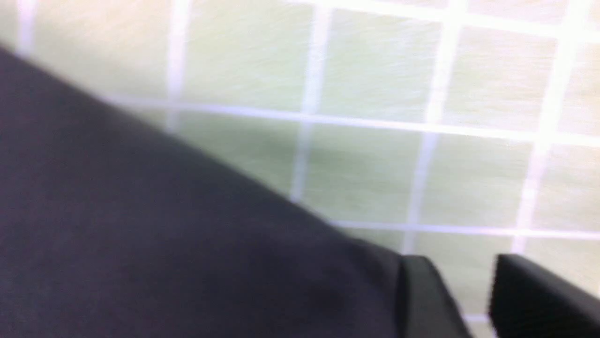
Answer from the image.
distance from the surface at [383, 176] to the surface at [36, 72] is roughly 112 mm
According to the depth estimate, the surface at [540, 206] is 157 mm from the camera.
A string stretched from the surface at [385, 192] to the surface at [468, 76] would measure 48 mm.
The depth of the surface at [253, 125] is 138 mm.
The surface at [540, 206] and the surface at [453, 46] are 68 mm apart.
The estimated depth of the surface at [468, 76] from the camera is 143 mm.
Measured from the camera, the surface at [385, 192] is 149 mm away.
